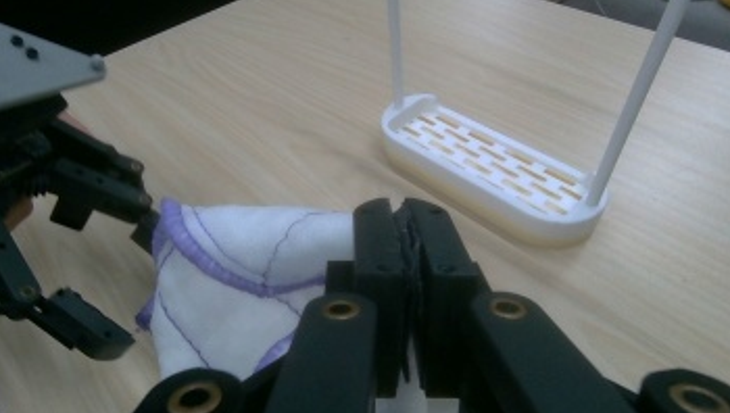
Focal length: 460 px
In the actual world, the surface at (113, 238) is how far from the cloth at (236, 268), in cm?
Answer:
19.0 cm.
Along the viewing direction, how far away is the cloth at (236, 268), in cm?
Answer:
16.7 cm.
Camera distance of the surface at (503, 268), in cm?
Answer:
27.5 cm.
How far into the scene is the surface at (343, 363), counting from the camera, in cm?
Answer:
5.8 cm.
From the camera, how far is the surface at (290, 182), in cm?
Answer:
33.6 cm.
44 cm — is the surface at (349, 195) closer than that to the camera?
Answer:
Yes.
